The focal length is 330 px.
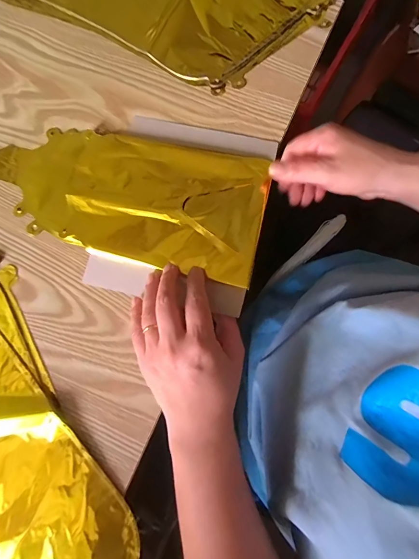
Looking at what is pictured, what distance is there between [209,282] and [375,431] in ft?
0.58

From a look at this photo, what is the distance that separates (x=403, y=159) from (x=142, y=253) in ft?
0.85

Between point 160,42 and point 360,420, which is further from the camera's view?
point 160,42

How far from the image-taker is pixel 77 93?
0.37 meters

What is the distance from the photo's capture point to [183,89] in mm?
357

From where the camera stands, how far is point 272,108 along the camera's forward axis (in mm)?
347

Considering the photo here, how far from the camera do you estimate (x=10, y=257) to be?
0.35m

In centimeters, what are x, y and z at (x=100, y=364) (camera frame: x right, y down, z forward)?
(-10.4, 8.0, 33.2)

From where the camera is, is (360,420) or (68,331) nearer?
(360,420)

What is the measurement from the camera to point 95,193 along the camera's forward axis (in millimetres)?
346

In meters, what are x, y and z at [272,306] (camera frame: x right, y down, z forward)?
(0.088, 0.035, 0.454)

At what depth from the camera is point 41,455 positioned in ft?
1.05

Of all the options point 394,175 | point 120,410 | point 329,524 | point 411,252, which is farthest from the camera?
point 411,252

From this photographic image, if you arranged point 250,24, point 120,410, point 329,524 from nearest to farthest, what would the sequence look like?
point 329,524, point 120,410, point 250,24

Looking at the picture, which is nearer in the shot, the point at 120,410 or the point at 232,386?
the point at 232,386

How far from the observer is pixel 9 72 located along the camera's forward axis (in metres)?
0.38

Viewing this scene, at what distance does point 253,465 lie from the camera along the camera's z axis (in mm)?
384

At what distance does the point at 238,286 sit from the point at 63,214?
0.649ft

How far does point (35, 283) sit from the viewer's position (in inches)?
13.55

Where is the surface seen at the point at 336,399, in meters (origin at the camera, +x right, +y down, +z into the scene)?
(0.102, 0.093, 0.265)

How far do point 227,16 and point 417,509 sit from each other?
1.571 ft

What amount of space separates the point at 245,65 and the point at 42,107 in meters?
0.24

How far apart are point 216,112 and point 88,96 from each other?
0.15 metres
